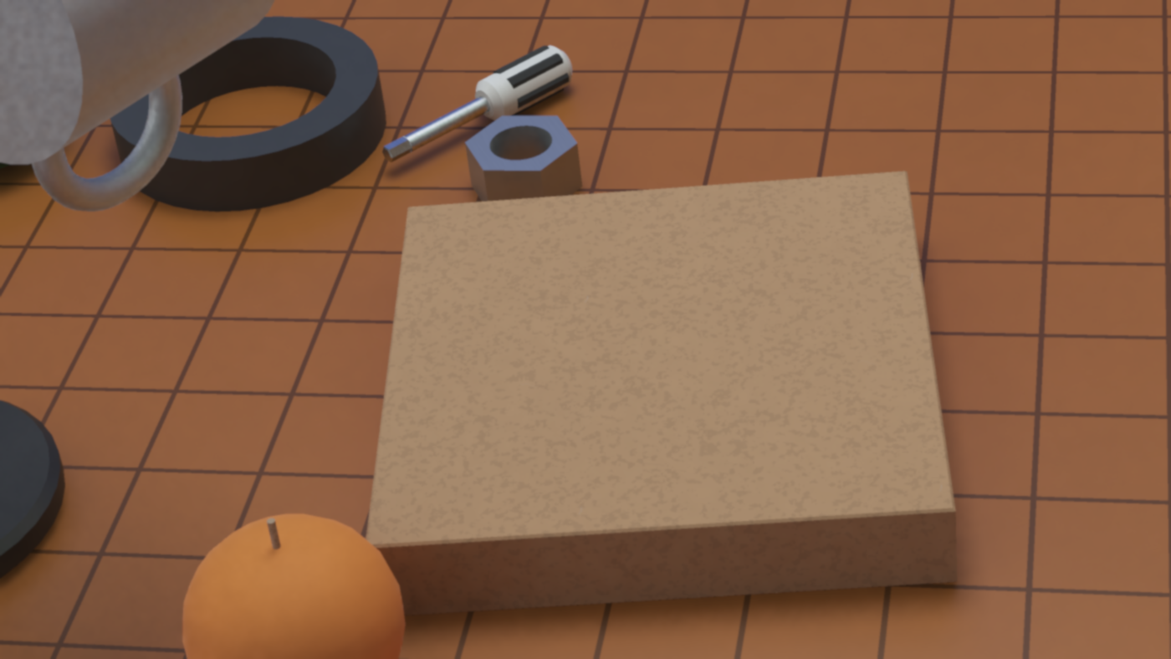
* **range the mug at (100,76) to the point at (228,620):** 17 cm
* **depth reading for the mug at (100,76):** 72 cm
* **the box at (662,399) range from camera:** 87 cm
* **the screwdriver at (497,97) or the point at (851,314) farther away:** the screwdriver at (497,97)
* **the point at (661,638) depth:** 82 cm
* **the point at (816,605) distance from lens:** 83 cm
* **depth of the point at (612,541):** 82 cm
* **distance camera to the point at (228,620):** 77 cm
